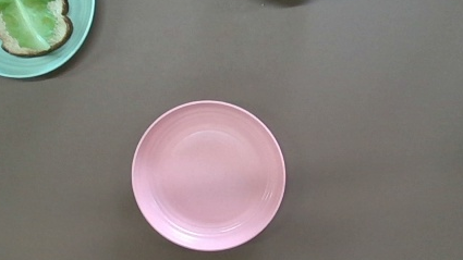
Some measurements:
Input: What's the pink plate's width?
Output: The estimated width of the pink plate is 7.8 in.
